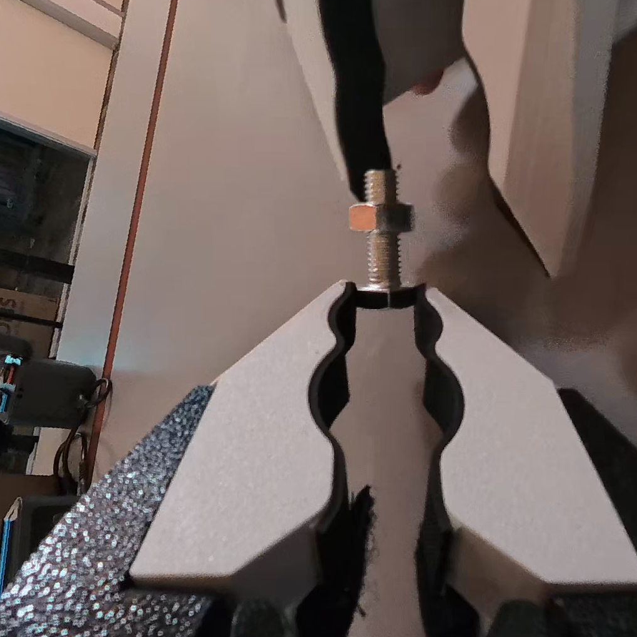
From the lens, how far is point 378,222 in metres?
0.133

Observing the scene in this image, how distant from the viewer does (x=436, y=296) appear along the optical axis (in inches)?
4.81

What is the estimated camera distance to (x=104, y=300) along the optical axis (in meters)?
0.444

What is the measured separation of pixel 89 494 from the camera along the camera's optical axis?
0.078 meters

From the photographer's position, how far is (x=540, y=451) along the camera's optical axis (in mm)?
76

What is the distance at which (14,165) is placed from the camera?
12.448ft

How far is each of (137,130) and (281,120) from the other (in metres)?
0.262

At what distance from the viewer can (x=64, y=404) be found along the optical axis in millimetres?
399

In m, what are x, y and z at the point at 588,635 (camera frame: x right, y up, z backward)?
(0.031, -0.037, -0.053)

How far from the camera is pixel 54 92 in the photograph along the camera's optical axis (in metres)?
3.923

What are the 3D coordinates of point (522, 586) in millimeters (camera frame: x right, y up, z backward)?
(27, -34, -60)

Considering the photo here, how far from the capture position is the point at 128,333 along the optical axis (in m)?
0.379

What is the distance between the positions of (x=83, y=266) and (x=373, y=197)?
0.461 m

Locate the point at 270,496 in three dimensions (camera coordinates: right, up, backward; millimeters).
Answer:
(-6, -26, -74)
